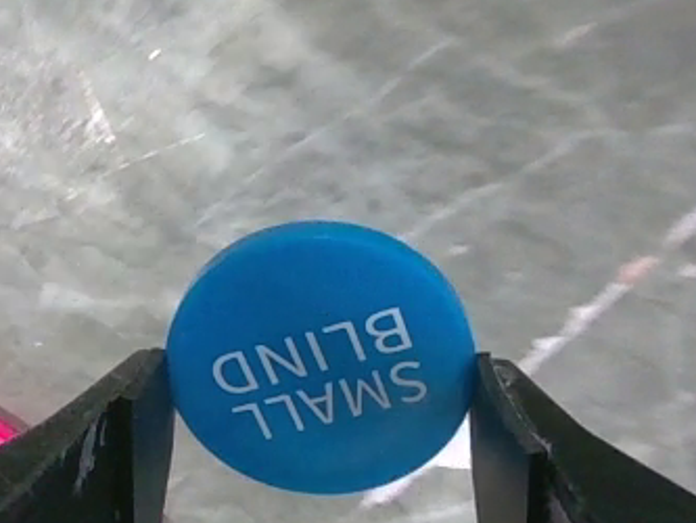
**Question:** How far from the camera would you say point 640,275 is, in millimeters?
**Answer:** 198

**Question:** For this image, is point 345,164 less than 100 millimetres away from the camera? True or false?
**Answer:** false

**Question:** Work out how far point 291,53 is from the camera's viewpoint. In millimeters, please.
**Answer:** 178

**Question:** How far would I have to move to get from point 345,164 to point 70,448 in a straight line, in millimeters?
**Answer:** 99

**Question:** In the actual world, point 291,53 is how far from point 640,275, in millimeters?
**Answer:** 89

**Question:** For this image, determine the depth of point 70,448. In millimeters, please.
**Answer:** 102

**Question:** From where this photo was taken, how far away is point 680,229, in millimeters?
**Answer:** 194

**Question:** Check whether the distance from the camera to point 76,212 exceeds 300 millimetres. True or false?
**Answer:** false

